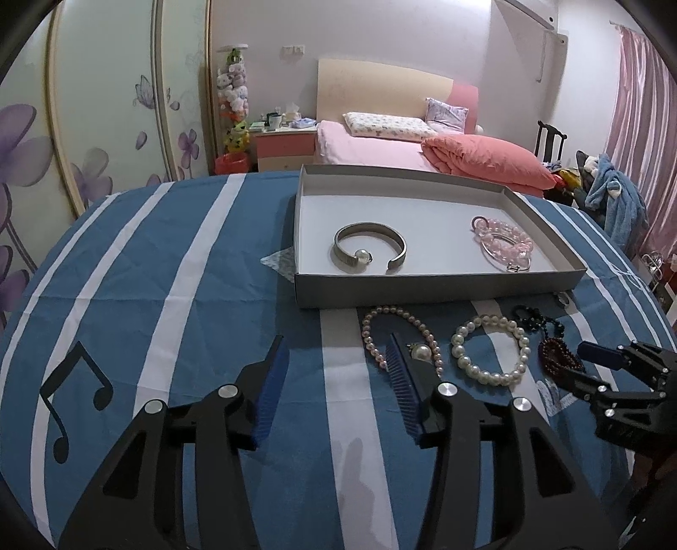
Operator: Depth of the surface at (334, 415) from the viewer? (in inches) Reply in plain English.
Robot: Looks like 5.3 in.
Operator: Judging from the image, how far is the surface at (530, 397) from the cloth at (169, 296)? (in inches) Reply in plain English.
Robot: That's roughly 11.7 in.
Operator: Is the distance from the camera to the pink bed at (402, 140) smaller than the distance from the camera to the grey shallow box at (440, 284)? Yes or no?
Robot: no
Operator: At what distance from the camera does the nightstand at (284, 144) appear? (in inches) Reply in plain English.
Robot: Estimated at 67.7 in.
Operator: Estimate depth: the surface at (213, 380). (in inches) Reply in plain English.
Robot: I'd estimate 5.6 in.
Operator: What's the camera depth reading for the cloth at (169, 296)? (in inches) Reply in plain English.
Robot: Somewhere near 7.3 in.
